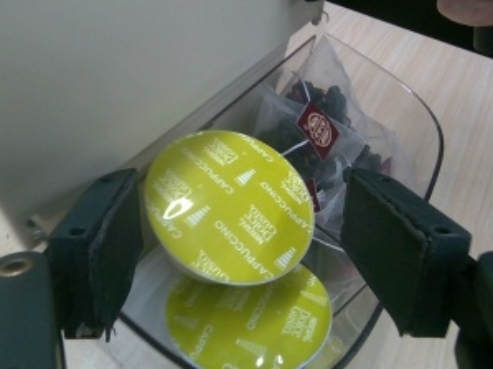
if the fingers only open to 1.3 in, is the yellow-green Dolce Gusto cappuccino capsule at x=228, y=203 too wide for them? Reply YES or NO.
YES.
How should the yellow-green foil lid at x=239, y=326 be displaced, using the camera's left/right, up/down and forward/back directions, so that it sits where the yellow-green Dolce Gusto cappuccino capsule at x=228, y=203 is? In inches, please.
0.2 in to the left, 1.5 in up, 0.6 in back.
